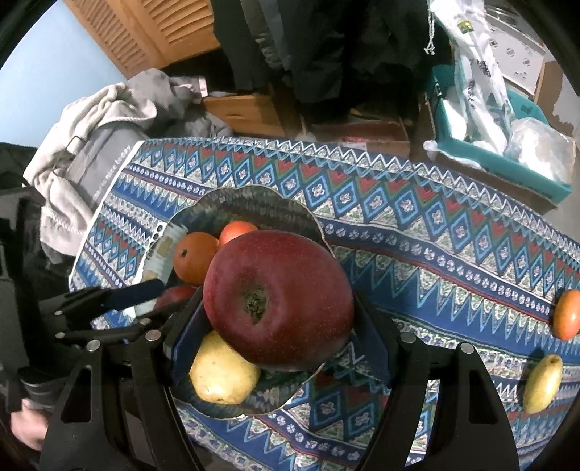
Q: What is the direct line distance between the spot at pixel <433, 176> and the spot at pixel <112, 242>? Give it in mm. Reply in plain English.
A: Taking depth into account, the spot at pixel <433, 176> and the spot at pixel <112, 242> are 525 millimeters apart.
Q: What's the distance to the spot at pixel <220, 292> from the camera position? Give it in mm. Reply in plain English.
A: In this image, the depth of the spot at pixel <220, 292> is roughly 86 millimeters.
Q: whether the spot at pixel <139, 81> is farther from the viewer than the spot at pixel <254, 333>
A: yes
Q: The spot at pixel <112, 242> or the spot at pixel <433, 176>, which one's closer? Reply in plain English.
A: Between the spot at pixel <433, 176> and the spot at pixel <112, 242>, the one more in the foreground is the spot at pixel <433, 176>.
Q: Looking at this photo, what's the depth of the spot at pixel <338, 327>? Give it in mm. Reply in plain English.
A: The depth of the spot at pixel <338, 327> is 83 millimeters.
